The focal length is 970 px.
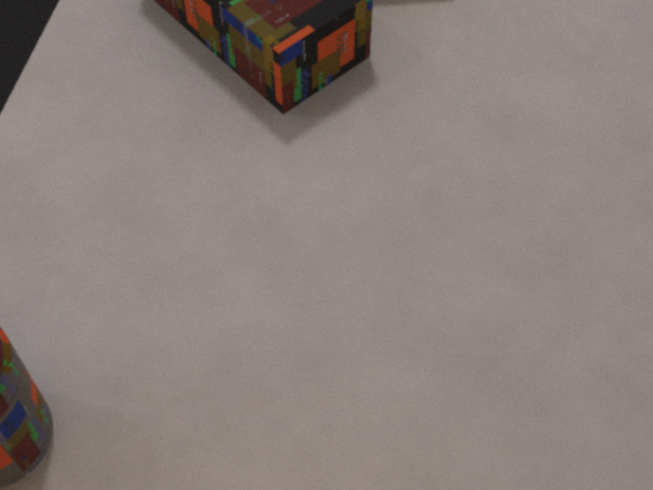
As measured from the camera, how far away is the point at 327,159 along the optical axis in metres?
0.71

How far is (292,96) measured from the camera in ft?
2.37

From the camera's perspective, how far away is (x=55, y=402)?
60.3 cm

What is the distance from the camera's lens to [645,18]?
78.4 cm

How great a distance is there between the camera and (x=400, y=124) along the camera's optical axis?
725 mm

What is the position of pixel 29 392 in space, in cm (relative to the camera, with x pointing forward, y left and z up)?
(54.1, 16.5, -8.2)

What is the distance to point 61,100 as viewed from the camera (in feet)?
2.42

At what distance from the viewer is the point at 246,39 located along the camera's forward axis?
704mm

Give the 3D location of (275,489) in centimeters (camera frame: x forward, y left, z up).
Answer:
(57.2, 3.0, -14.4)

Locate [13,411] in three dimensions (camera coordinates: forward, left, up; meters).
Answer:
(0.522, 0.168, -0.089)

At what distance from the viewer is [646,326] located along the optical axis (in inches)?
24.86

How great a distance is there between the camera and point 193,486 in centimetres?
57.4
